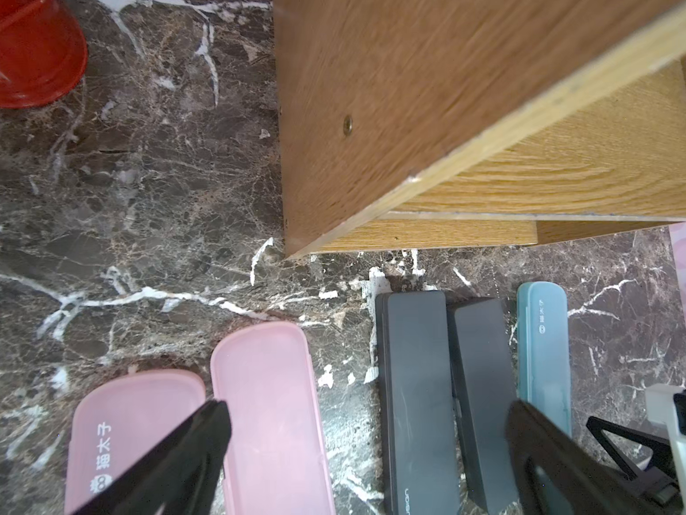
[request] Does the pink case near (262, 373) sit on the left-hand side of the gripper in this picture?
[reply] Yes
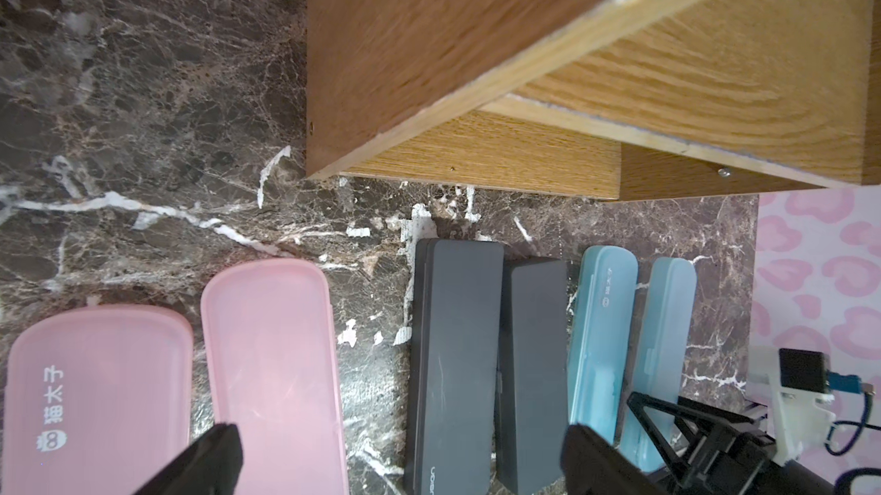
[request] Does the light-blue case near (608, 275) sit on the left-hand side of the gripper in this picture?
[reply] No
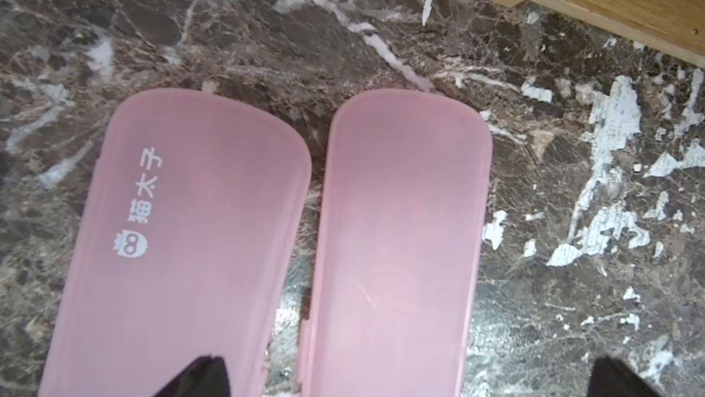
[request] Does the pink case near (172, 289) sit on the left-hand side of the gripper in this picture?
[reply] Yes
